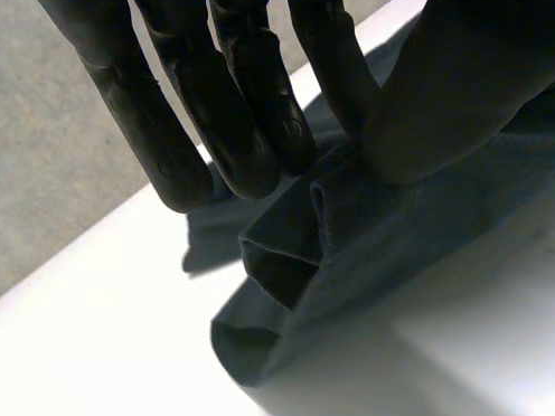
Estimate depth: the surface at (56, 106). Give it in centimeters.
72.7 centimeters

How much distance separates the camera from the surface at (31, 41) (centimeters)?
68.3 centimeters

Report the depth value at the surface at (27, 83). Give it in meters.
0.699 meters

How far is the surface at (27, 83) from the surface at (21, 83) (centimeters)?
0.8 centimeters

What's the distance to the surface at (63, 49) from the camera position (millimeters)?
703 millimeters

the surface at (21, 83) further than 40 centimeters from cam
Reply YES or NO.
YES

